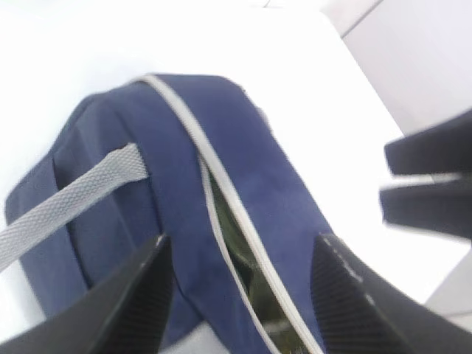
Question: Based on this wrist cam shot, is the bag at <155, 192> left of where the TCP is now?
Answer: Yes

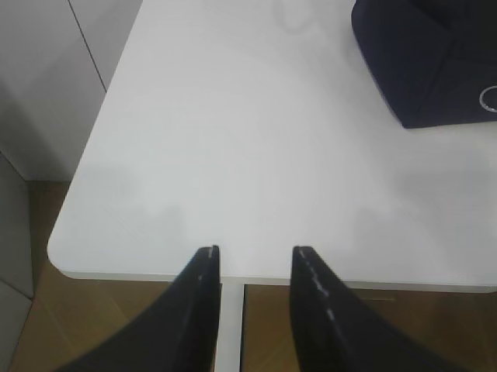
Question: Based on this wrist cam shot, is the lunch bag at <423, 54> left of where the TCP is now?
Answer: No

